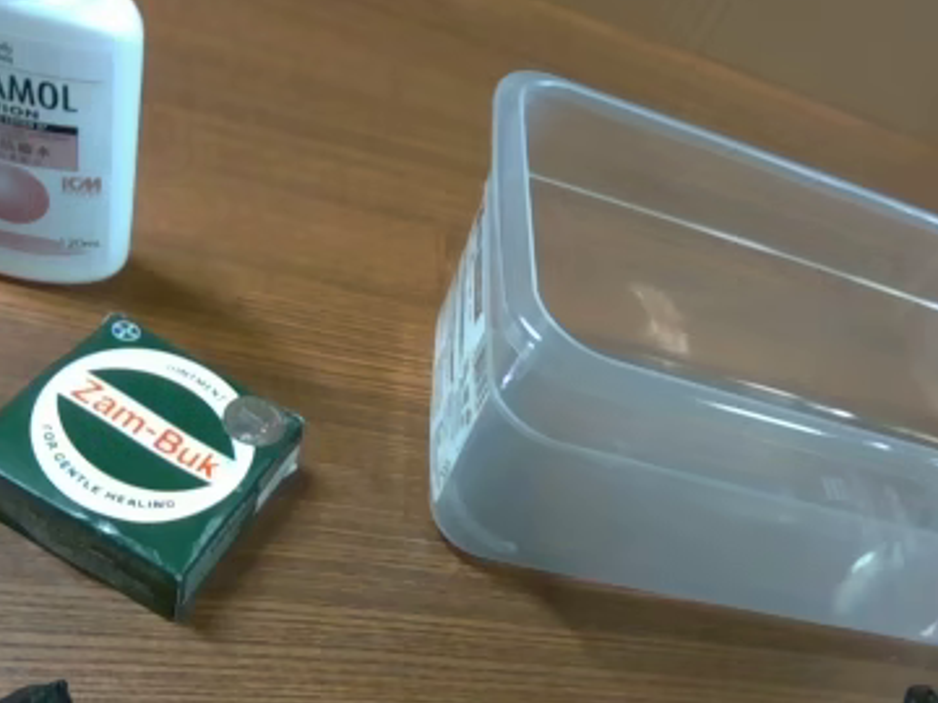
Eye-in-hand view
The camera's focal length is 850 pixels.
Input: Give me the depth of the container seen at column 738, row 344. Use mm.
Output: 361 mm.
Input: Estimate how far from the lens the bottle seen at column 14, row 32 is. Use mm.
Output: 207 mm.
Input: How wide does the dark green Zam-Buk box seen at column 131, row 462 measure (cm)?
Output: 6.5 cm.
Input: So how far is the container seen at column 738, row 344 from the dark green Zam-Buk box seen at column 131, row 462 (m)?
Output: 0.249 m.
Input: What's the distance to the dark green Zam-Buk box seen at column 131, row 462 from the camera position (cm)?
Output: 21.6 cm.
